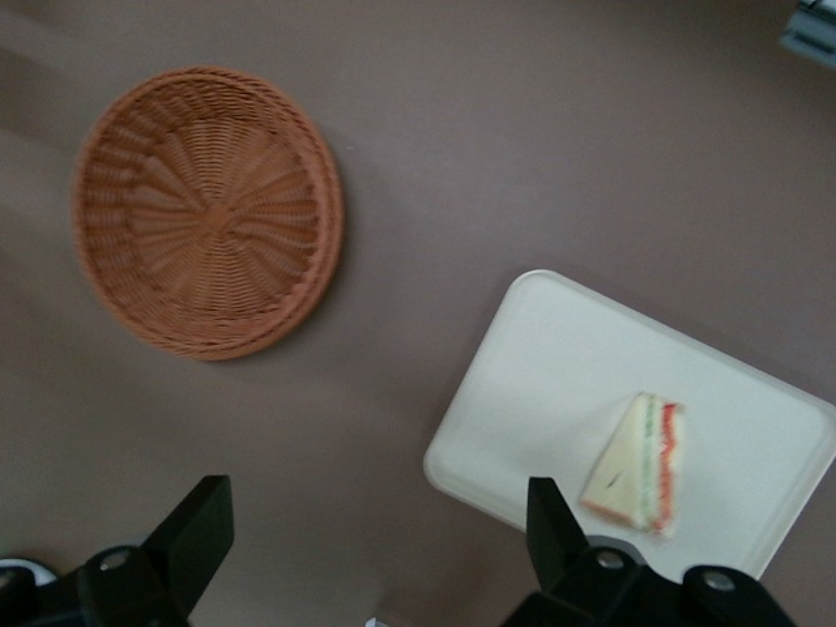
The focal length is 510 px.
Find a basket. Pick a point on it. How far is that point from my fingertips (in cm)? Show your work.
Where the fingertips would meet: at (383, 482), depth ≈ 16.3 cm
Basket: at (207, 199), depth ≈ 55.0 cm
Forward = object depth - fingertip depth = 55.0 - 16.3 = 38.7 cm
Right of the fingertips ≈ -22.2 cm
Down from the fingertips ≈ -18.4 cm
Distance = sqrt(forward^2 + right^2 + down^2) = sqrt(38.7^2 + (-22.2)^2 + (-18.4)^2) = 48.3 cm
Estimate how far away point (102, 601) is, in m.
0.09
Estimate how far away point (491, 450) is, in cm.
55.8
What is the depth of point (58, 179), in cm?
58.1
